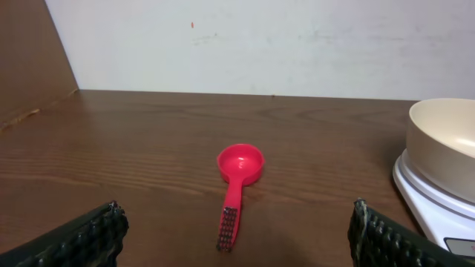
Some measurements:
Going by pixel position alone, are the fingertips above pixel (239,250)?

yes

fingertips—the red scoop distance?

0.268 m

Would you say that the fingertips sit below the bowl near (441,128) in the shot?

yes

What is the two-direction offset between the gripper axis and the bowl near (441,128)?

0.283 m right, then 0.068 m down

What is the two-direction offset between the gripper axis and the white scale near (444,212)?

0.228 m right, then 0.123 m down

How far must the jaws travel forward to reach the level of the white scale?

0.129 m

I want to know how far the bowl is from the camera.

0.334 m

